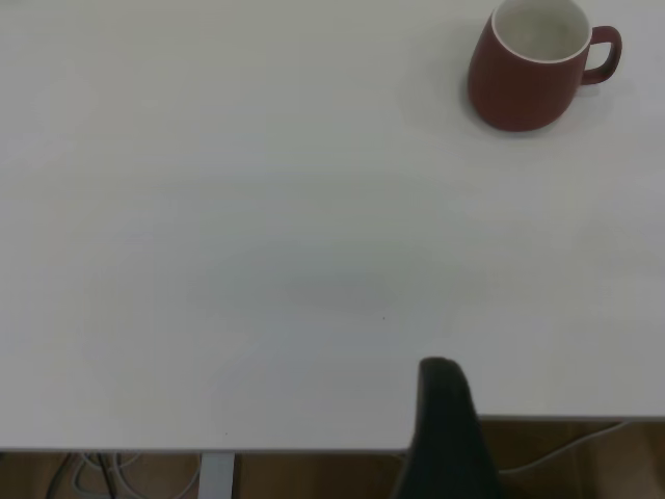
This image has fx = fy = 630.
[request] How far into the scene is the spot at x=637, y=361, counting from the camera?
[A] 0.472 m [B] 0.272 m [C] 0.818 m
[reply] A
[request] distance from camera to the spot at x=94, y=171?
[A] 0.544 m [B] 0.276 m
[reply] A
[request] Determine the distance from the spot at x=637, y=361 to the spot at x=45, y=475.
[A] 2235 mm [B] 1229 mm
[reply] B
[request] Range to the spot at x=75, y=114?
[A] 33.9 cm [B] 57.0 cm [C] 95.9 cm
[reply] B
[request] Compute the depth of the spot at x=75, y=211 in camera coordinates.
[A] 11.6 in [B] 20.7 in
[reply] B
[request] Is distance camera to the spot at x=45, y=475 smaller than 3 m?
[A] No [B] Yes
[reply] B
